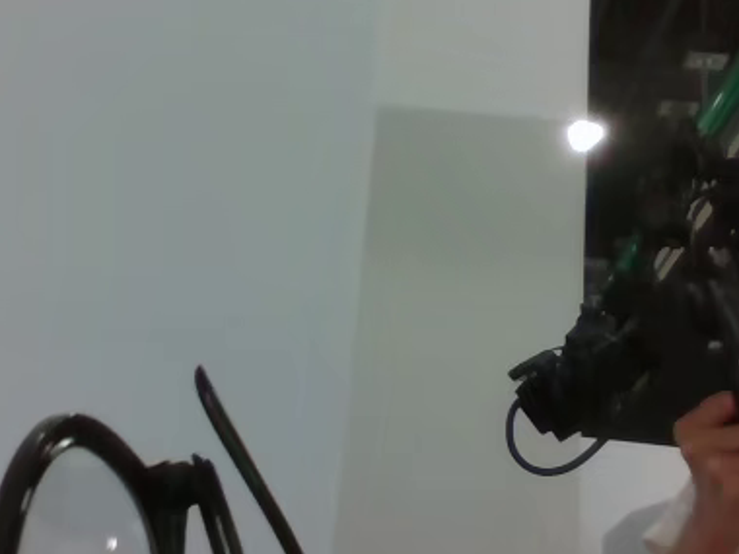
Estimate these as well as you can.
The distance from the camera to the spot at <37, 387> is 81.6 centimetres.
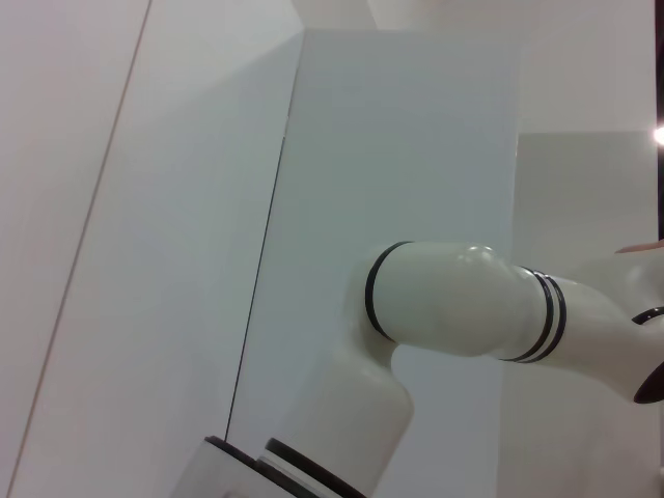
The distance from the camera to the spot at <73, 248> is 63.2 centimetres.
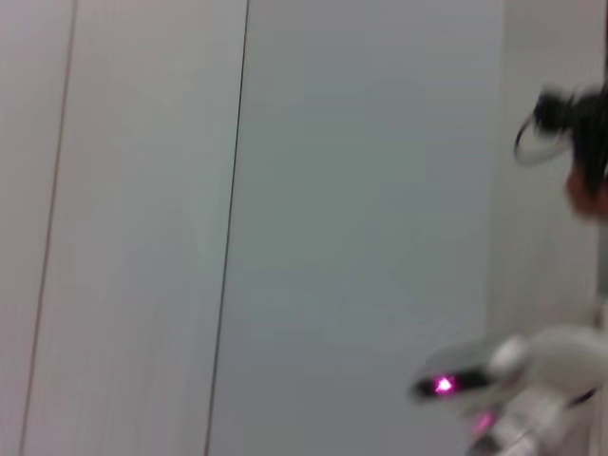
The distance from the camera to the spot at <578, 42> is 166.8 centimetres.
